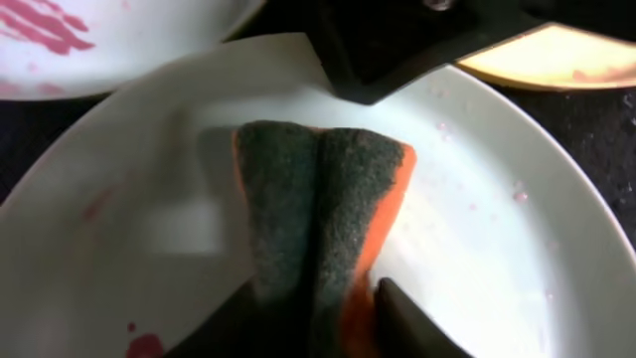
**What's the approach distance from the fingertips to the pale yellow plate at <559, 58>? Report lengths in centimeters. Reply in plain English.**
The forward offset of the pale yellow plate at <559, 58> from the gripper's fingertips along the gripper's pointing direction is 5.7 cm.

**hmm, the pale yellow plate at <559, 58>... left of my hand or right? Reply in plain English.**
To grasp the pale yellow plate at <559, 58>, the jaws have to slide right.

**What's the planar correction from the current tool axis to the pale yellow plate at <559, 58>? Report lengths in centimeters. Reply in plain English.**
In the gripper's frame, pointing the fingers straight at the pale yellow plate at <559, 58> calls for a shift of 9.1 cm to the right and 6.0 cm up.

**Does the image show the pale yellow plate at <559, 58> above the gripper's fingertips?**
Yes.

